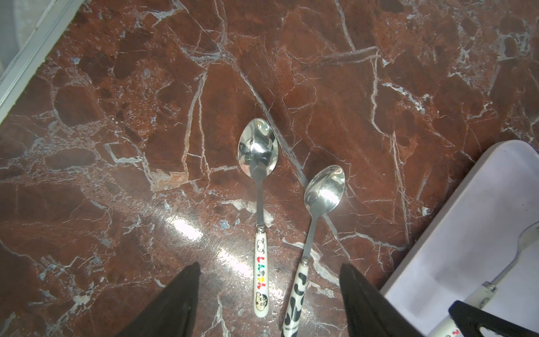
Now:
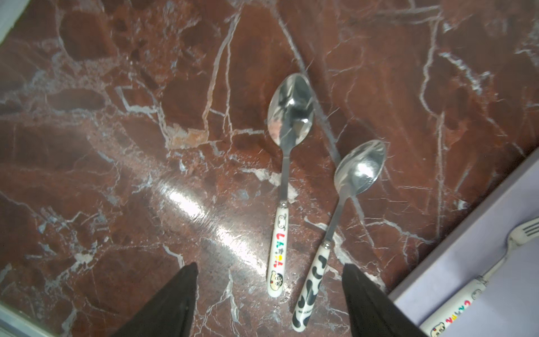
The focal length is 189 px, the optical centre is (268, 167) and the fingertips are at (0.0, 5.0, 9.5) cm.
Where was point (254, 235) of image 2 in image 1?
[238, 260]
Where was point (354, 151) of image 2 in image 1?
[317, 176]
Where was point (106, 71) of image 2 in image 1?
[95, 131]
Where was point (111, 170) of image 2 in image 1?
[103, 216]
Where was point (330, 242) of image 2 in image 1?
[308, 259]
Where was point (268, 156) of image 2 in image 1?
[243, 188]
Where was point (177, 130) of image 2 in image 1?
[160, 174]
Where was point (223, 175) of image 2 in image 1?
[205, 209]
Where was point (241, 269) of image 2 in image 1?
[229, 294]
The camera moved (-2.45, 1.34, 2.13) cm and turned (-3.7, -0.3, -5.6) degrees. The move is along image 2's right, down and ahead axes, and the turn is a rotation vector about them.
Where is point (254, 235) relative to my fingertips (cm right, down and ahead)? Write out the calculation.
Match in image 1: (238, 260)
Lens distortion: small
Corrected for the turn = (238, 260) rotated by (3.7, 0.3, 5.6) degrees = (232, 242)
Shift in x = 232 - 254 = -22 px
Pixels from centre = 232 - 268 = -36 px
Depth = (focal length * move right - pixels from centre * move ahead) / shift = (189 * (-2.45) - (-36) * 2.13) / (-22) = (-463.05 - (-76.68)) / (-22) = -386.37 / (-22) = 17.6 cm
Right of the camera: about -1.3 cm
Down from the camera: about 5.9 cm
From the fingertips = (right, down, depth) - fingertips = (-1.3, 5.9, 17.6) - (0.0, 5.0, 9.5) = (-1.3, 0.9, 8.1) cm
Between the fingers? no
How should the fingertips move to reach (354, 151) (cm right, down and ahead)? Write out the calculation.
Match in image 1: (317, 176)
Lens distortion: small
Corrected for the turn = (317, 176) rotated by (3.7, 0.3, 5.6) degrees = (317, 169)
Shift in x = 317 - 354 = -37 px
Pixels from centre = 317 - 268 = 49 px
Depth = (focal length * move right - pixels from centre * move ahead) / shift = (189 * (-2.45) - 49 * 2.13) / (-37) = (-463.05 - 104.37) / (-37) = -567.42 / (-37) = 15.3 cm
Right of the camera = (x - centre x) * depth / focal length = (354 - 268) * 15.3 / 189 = 7.0 cm
Down from the camera = (y - centre y) * depth / focal length = (151 - 167) * 15.3 / 189 = -1.3 cm
From the fingertips = (right, down, depth) - fingertips = (7.0, -1.3, 15.3) - (0.0, 5.0, 9.5) = (7.0, -6.3, 5.8) cm
Between the fingers? no
